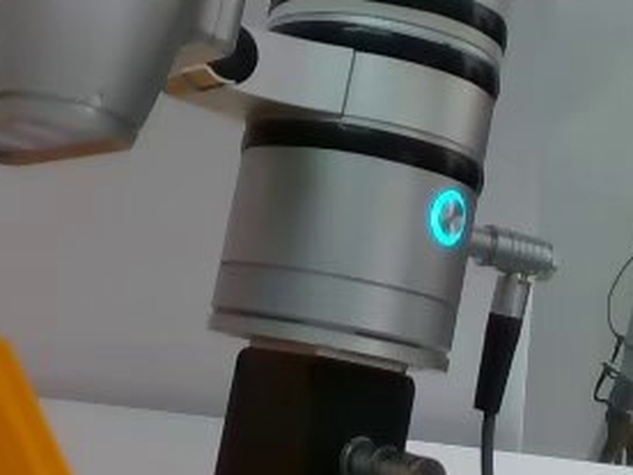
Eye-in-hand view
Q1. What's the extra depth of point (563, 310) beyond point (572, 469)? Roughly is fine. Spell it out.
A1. one thousand six hundred sixteen millimetres

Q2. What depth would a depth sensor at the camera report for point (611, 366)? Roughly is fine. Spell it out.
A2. one thousand nine hundred forty-six millimetres

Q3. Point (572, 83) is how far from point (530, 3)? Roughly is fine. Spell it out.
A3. one thousand five hundred sixty-eight millimetres

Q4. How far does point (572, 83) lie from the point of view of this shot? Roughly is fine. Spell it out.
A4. two thousand three hundred thirty-three millimetres

